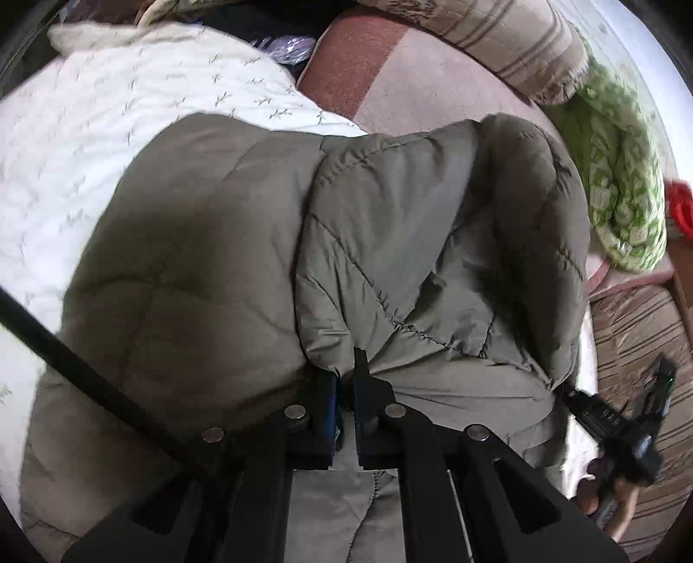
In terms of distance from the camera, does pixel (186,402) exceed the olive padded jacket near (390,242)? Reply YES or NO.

NO

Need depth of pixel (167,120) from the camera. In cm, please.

17.3cm

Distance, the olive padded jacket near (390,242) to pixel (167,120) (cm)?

24.4cm

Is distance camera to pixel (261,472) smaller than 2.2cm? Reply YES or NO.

NO

